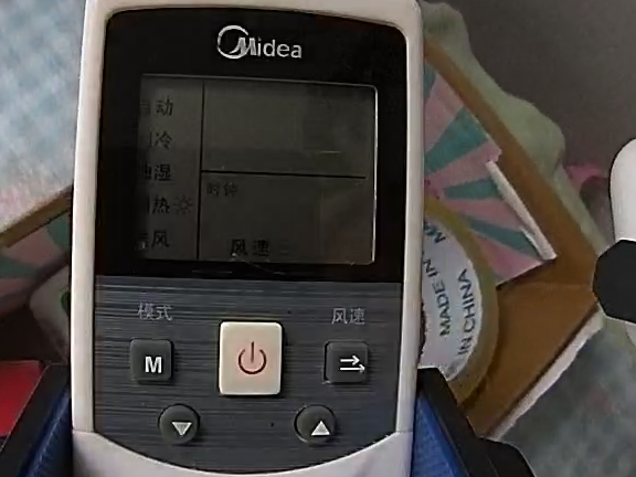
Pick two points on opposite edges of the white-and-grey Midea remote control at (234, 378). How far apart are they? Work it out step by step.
True size ≈ 5.5 cm
Edge pixels: (72, 375), (414, 382)
Size in pixels = sqrt((414 - 72)^2 + (382 - 375)^2) = 342 px
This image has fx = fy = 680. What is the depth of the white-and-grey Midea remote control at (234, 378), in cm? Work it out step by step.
Distance from the camera = focal length * true size / size in pixels = 680 * 5.5 / 342 = 10.9 cm
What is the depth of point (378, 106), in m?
0.108
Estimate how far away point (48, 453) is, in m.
0.094
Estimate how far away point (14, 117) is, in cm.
33.8
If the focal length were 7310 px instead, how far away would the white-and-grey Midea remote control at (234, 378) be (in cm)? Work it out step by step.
Distance from the camera = focal length * true size / size in pixels = 7310 * 5.5 / 342 = 117.6 cm
